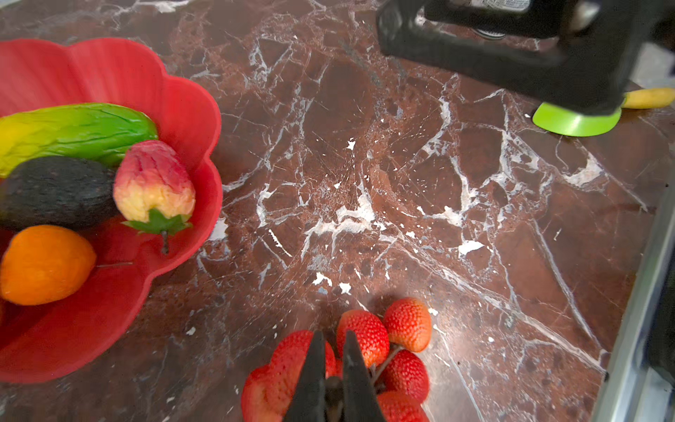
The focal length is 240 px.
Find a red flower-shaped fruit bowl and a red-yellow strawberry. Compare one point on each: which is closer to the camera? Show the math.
Red flower-shaped fruit bowl: at (55, 336), depth ≈ 14.9 cm
Red-yellow strawberry: at (357, 320), depth ≈ 17.2 cm
Compare the depths: 14.9 < 17.2
Closer: red flower-shaped fruit bowl
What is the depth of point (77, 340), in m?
0.14
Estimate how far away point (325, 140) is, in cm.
26.3
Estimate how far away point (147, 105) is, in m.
0.23
